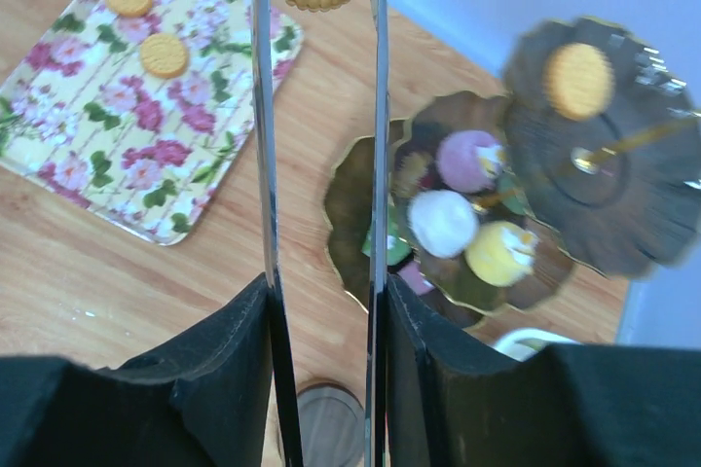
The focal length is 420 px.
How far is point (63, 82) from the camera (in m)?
0.411
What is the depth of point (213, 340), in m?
0.086
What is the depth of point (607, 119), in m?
0.288
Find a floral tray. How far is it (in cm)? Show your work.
Pixel: (120, 136)
Edge pixels: (42, 38), (239, 148)
Apparent size = √((239 − 42)² + (148 − 38)²) = 226 px
Physical size ≈ 21.7 cm
Depth = focal length × physical size ÷ apparent size = 420 × 21.7 ÷ 226 = 40.3 cm
